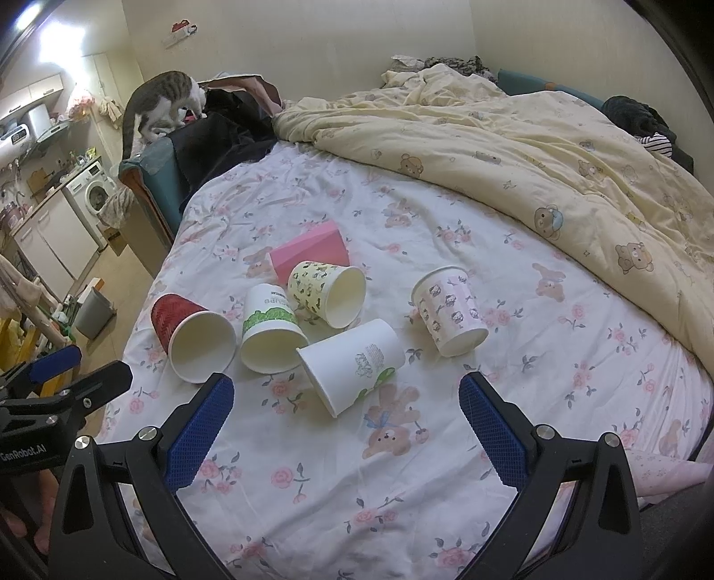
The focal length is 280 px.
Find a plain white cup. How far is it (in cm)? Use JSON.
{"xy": [346, 365], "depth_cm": 21.5}
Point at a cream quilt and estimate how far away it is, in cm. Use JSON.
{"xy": [541, 158], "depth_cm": 41.1}
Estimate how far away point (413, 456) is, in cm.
19.9
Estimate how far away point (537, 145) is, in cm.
44.3
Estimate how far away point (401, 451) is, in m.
0.20
